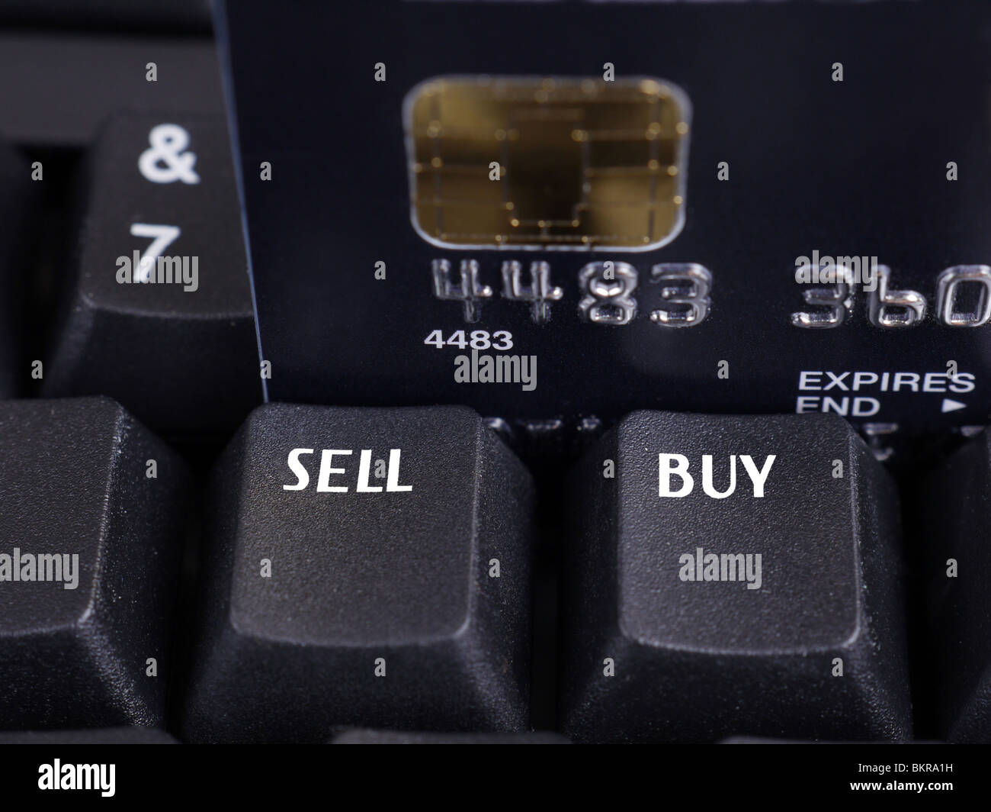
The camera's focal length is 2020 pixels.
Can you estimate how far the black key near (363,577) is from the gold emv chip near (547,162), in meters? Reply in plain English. Straight-line distance, the gold emv chip near (547,162) to the black key near (363,577): 0.022 meters.
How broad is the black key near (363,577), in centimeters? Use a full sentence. Measured across, the black key near (363,577) comes to 2.0 centimeters.
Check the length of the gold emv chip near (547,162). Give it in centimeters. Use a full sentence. A ruler laid along the gold emv chip near (547,162) would read about 1.3 centimeters.
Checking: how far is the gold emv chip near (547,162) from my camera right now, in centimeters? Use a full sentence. The gold emv chip near (547,162) lies at roughly 9.6 centimeters from the camera.
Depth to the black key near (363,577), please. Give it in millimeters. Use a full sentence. The z-distance from the camera to the black key near (363,577) is 100 millimeters.
